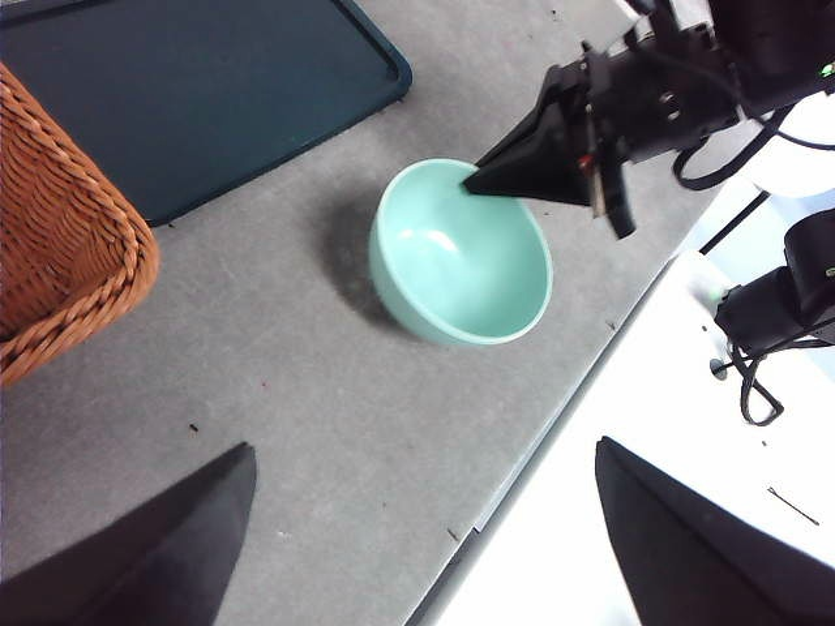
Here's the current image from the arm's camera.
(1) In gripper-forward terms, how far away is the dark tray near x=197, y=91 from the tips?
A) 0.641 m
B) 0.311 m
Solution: B)
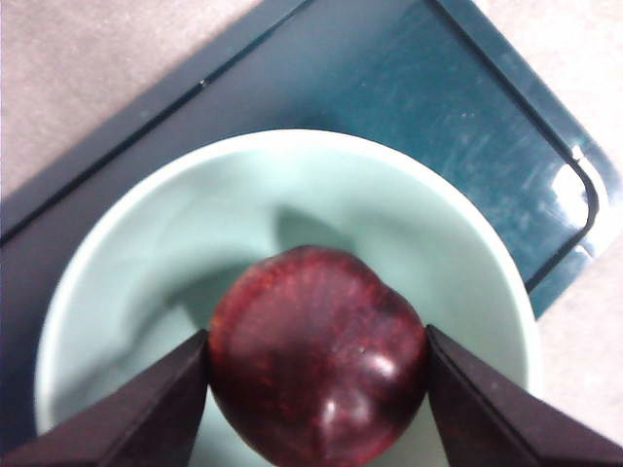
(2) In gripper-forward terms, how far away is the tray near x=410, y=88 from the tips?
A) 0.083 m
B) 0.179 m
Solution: A)
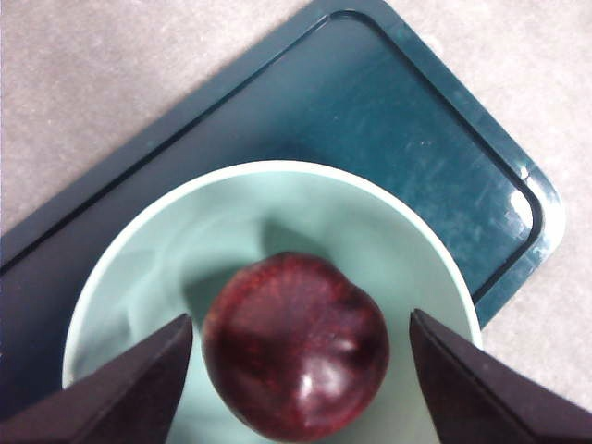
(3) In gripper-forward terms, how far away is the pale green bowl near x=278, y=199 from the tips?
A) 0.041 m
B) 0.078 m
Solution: A)
